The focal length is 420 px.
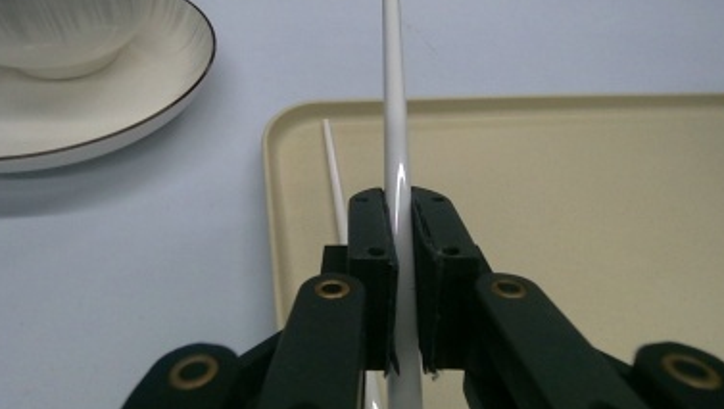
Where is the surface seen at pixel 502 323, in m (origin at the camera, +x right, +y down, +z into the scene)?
(0.021, 0.018, 0.064)

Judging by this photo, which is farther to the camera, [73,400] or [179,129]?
[179,129]

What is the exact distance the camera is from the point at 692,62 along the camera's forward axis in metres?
0.378

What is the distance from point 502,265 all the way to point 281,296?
4.24 inches

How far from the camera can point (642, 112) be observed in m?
0.310

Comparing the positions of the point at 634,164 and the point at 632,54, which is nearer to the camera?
the point at 634,164

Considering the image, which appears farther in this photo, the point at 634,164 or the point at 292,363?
the point at 634,164

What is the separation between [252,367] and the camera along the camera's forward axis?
63mm

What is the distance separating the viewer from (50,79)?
9.23 inches

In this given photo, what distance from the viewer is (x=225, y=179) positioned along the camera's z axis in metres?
0.219

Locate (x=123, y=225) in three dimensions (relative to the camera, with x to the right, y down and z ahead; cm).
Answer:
(-11.2, 1.0, 19.3)

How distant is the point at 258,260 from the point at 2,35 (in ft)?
0.520

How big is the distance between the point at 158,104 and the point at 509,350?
0.784 ft

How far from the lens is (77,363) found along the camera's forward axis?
15.4cm

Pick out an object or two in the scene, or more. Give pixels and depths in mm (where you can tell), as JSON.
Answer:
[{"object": "long white chopstick", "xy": [392, 85]}, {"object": "white saucer", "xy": [129, 93], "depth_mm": 243}, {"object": "white bowl", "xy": [47, 18], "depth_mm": 190}, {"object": "beige tray", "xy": [571, 108], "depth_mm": 294}]

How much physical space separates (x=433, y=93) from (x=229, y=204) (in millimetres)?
164

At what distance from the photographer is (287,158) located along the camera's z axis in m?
0.231

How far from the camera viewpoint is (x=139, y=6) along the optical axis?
0.227m
